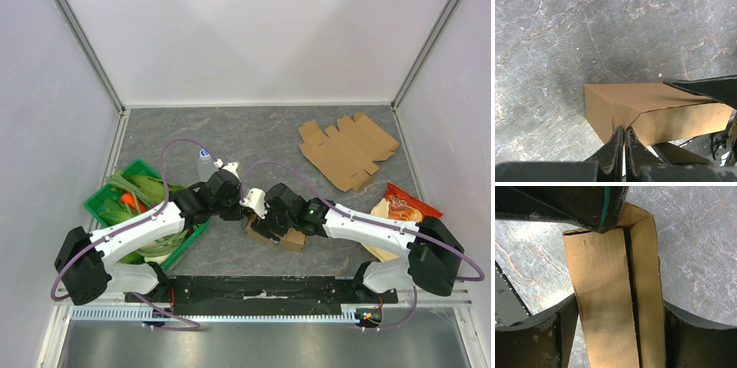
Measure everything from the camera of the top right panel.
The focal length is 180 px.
the paper box at (660, 112) less than 50 mm from the end effector fingertips
Return a boolean. True
